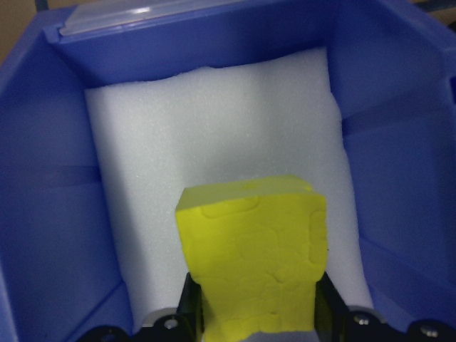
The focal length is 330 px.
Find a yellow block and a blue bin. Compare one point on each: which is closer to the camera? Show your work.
Yellow block: at (254, 241), depth ≈ 13.0 cm
Blue bin: at (392, 56), depth ≈ 15.3 cm
Compare the depths: 13.0 < 15.3
Closer: yellow block
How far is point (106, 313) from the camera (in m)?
0.20
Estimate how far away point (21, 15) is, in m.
0.26
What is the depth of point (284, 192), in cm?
13.0
